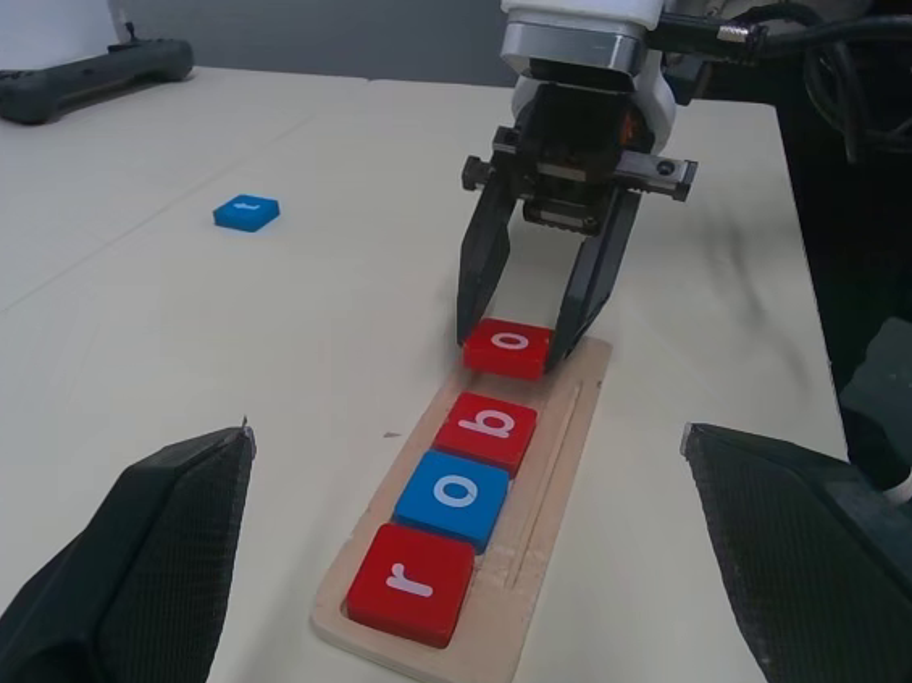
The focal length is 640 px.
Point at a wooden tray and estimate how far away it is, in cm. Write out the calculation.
Position in the image: (548, 535)
Opposite edges: (386, 473), (559, 527)
Apparent span = √((559 − 386)² + (527 − 473)²) = 181 px
True span ≈ 6.0 cm
Distance from the camera = focal length × true span / apparent span = 640 × 6.0 / 181 = 21.2 cm
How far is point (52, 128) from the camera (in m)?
0.555
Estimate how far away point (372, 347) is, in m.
0.283
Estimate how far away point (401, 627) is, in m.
0.168
